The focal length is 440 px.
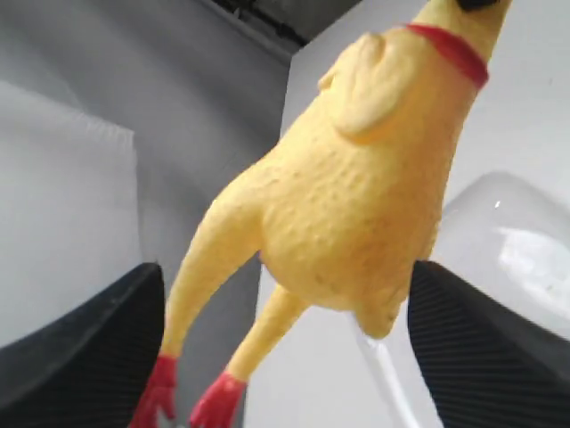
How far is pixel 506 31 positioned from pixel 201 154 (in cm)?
55.4

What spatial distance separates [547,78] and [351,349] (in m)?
0.32

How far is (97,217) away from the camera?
0.69 metres

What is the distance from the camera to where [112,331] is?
0.09 m

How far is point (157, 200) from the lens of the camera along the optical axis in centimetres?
76.7

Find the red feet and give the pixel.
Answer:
[219,400]

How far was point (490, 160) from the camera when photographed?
0.41 m

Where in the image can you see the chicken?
(356, 196)

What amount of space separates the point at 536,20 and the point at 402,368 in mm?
356

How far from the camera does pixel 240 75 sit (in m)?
0.94

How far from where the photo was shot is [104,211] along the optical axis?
2.300ft

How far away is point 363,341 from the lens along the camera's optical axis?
0.45 m

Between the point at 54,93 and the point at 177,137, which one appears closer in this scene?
the point at 54,93

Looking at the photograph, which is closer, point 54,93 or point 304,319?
point 304,319

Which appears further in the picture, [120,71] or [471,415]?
[120,71]

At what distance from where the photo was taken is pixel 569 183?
34.6 centimetres

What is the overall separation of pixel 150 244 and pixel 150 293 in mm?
665

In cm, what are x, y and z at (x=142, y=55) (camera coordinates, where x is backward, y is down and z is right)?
(-80.7, -25.3, -25.8)

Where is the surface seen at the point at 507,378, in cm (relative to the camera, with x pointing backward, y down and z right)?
(-7.4, 3.1, 3.7)
